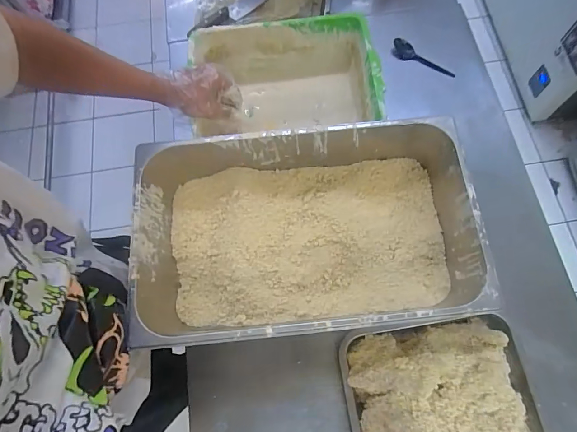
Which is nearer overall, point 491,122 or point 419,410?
point 419,410

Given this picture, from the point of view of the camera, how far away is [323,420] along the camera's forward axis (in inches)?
21.93

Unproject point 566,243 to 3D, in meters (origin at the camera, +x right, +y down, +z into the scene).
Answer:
(1.290, 0.128, 1.536)

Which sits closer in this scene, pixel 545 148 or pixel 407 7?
pixel 407 7

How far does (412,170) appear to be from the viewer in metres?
0.650

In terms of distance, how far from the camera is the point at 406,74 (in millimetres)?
804

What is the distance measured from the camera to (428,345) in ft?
1.721

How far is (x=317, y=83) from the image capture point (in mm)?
742

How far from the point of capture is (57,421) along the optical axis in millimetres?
314

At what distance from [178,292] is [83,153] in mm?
1114

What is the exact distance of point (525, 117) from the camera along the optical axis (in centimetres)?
168.3

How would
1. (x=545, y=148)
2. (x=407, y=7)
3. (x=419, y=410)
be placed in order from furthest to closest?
(x=545, y=148)
(x=407, y=7)
(x=419, y=410)

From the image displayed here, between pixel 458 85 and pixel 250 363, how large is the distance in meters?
0.729

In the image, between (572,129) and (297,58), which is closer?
(297,58)

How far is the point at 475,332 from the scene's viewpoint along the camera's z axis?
1.780ft

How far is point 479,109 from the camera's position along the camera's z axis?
0.747 metres

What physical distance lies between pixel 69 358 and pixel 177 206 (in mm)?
359

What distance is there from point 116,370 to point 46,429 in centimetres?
15.1

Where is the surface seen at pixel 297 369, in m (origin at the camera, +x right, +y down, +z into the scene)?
(0.017, 0.269, 0.595)

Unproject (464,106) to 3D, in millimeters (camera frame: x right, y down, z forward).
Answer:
(393, -244, 761)

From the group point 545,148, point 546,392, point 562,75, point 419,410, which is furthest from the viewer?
point 545,148

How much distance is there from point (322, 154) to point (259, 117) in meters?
0.207

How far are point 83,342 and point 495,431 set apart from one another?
0.550m
